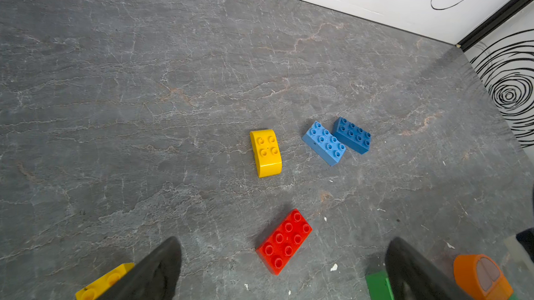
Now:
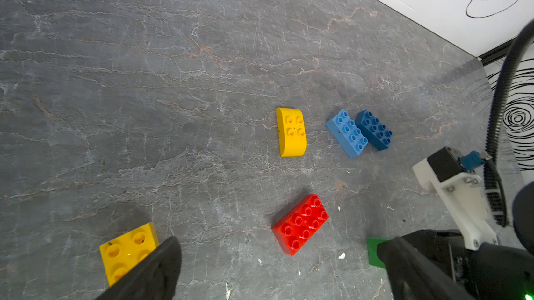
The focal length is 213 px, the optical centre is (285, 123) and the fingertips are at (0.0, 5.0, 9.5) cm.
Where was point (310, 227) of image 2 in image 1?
[292, 243]
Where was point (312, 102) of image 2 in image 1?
[285, 119]
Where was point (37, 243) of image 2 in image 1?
out of view
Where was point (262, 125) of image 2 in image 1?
[237, 151]
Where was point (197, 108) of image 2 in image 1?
[171, 146]
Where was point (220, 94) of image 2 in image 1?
[193, 129]
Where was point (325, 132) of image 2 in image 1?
[302, 146]
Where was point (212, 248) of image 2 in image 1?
[195, 280]
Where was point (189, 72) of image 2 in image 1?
[161, 114]
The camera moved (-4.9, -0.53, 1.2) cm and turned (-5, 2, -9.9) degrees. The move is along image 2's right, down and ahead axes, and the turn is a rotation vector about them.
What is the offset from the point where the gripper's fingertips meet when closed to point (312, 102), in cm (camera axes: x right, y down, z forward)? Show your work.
Same point in image 1: (285, 119)
Lens distortion: small
Without the rotation = (285, 119) rotated by (5, -2, 9.9) degrees = (280, 100)
Parallax in x = 280 - 312 = -32 px
Pixels from centre = 280 - 285 = -5 px
Depth = (focal length * move right - pixels from centre * move ahead) / parallax = (213 * (-4.9) - (-5) * 1.2) / (-32) = (-1043.7 - (-6)) / (-32) = -1037.7 / (-32) = 32.4 cm
Right of the camera = (x - centre x) * depth / focal length = (312 - 285) * 32.4 / 213 = 4.1 cm
Down from the camera = (y - centre y) * depth / focal length = (102 - 123) * 32.4 / 213 = -3.2 cm
From the fingertips = (right, down, depth) - fingertips = (4.1, -3.2, 32.4) - (0.0, 5.0, 9.5) = (4.1, -8.2, 22.9) cm
Would the fingertips close on that exact spot? no
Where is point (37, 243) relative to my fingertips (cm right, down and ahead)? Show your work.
Same point in image 1: out of view, so can't triangulate
Depth ≈ 16.4 cm
Right of the camera ≈ -19.1 cm
Down from the camera ≈ 8.6 cm
From the fingertips = (right, down, depth) - fingertips = (-19.1, 8.6, 16.4) - (0.0, 5.0, 9.5) = (-19.1, 3.6, 6.9) cm
Would the fingertips close on that exact spot? no
